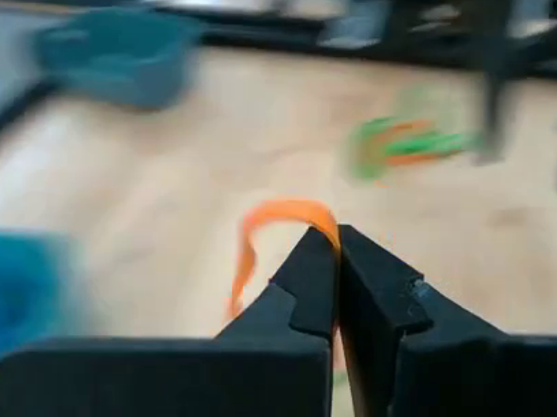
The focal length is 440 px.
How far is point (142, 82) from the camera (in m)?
0.43
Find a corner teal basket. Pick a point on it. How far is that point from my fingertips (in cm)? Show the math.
Where the fingertips would meet: pixel (331, 253), depth ≈ 11.0 cm
Corner teal basket: pixel (115, 55), depth ≈ 52.7 cm
Ahead = object depth − fingertip depth = 52.7 − 11.0 = 41.7 cm
Right of the fingertips ≈ -22.0 cm
Down from the fingertips ≈ -16.4 cm
Straight-line distance = √(ahead² + right² + down²) = √(41.7² + (-22.0)² + (-16.4)²) = 49.9 cm
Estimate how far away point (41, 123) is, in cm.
44.9
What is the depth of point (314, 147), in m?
0.41
